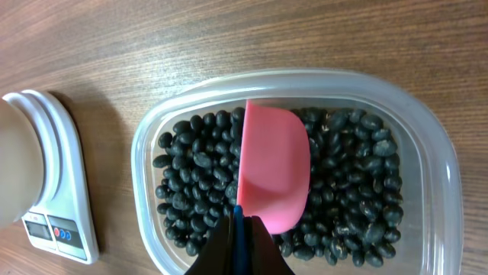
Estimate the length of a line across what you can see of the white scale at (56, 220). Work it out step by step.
True size ≈ 21.5 cm
Edges: (36, 91), (64, 256)
Apparent size = √((64 − 36)² + (256 − 91)²) = 167 px
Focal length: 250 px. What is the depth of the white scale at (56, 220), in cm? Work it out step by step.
Depth = focal length × true size ÷ apparent size = 250 × 21.5 ÷ 167 = 32.2 cm
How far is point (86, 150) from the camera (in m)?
0.299
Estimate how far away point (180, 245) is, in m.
0.161
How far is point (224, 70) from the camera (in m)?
0.200
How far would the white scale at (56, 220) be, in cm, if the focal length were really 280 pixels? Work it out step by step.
Depth = focal length × true size ÷ apparent size = 280 × 21.5 ÷ 167 = 36.0 cm
